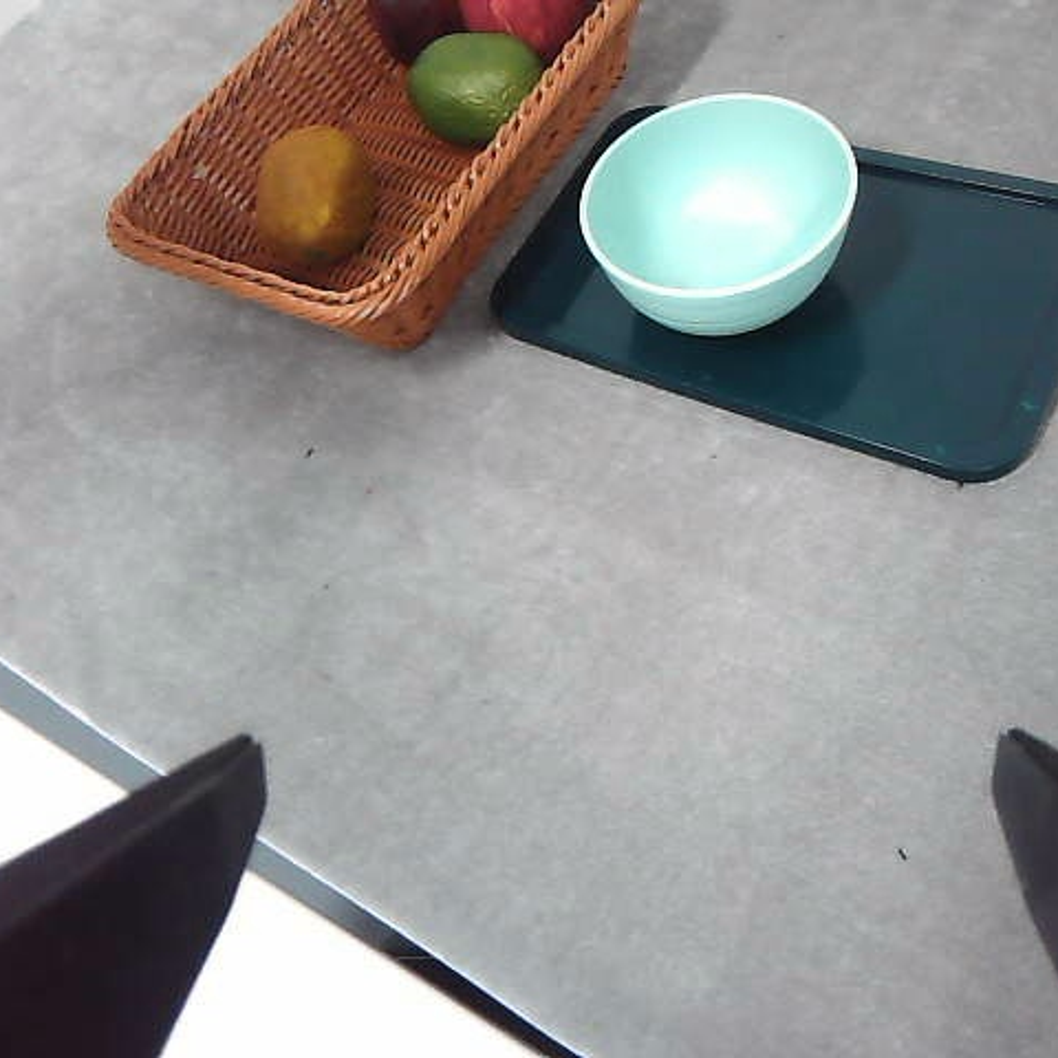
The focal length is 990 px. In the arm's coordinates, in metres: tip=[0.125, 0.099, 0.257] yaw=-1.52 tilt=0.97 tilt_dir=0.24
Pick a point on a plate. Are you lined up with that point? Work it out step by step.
Plate: pixel (964, 309)
Spot straight below the gripper: (819, 1015)
Offset right in the picture: about 0.091 m
Offset up in the picture: about 0.280 m
Picture right, in the arm's axes = (cos(yaw), sin(yaw)) = (cos(-1.52), sin(-1.52)) = (0.051, -0.999)
Picture up, in the arm's axes = (-sin(yaw), cos(yaw)) = (0.999, 0.051)
Move = offset right * picture right + offset up * picture up = 0.091 * (0.051, -0.999) + 0.280 * (0.999, 0.051) = (0.284, -0.077) m
Goal = tip + move = (0.125, 0.099) + (0.284, -0.077) = (0.409, 0.022) m
Distance to move = sqrt(0.284^2 + (-0.077)^2) = 0.294 m
Lined up (within 0.02 m)? 0.294 >= 0.02, so no
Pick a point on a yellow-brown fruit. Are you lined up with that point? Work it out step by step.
Yellow-brown fruit: pixel (318, 192)
Spot straight below the gripper: (819, 1015)
Offset right in the picture: about -0.203 m
Offset up in the picture: about 0.362 m
Picture right, in the arm's axes = (cos(yaw), sin(yaw)) = (cos(-1.52), sin(-1.52)) = (0.051, -0.999)
Picture up, in the arm's axes = (-sin(yaw), cos(yaw)) = (0.999, 0.051)
Move = offset right * picture right + offset up * picture up = -0.203 * (0.051, -0.999) + 0.362 * (0.999, 0.051) = (0.351, 0.221) m
Goal = tip + move = (0.125, 0.099) + (0.351, 0.221) = (0.476, 0.320) m
Distance to move = sqrt(0.351^2 + 0.221^2) = 0.415 m
Lined up (within 0.02 m)? 0.415 >= 0.02, so no
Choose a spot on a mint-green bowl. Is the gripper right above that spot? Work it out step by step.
Mint-green bowl: pixel (719, 210)
Spot straight below the gripper: (819, 1015)
Offset right in the picture: about -0.011 m
Offset up in the picture: about 0.344 m
Picture right, in the arm's axes = (cos(yaw), sin(yaw)) = (cos(-1.52), sin(-1.52)) = (0.051, -0.999)
Picture up, in the arm's axes = (-sin(yaw), cos(yaw)) = (0.999, 0.051)
Move = offset right * picture right + offset up * picture up = -0.011 * (0.051, -0.999) + 0.344 * (0.999, 0.051) = (0.343, 0.029) m
Goal = tip + move = (0.125, 0.099) + (0.343, 0.029) = (0.468, 0.128) m
Distance to move = sqrt(0.343^2 + 0.029^2) = 0.344 m
Lined up (within 0.02 m)? 0.344 >= 0.02, so no
